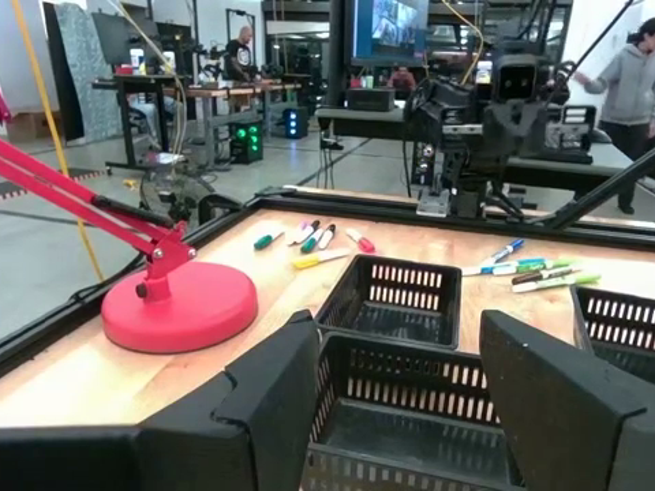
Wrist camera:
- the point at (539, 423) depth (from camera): 8 centimeters
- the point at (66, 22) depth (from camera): 352 centimeters
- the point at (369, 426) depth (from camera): 32 centimeters
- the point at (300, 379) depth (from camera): 8 centimeters
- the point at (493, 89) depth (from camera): 55 centimeters
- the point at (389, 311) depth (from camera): 48 centimeters
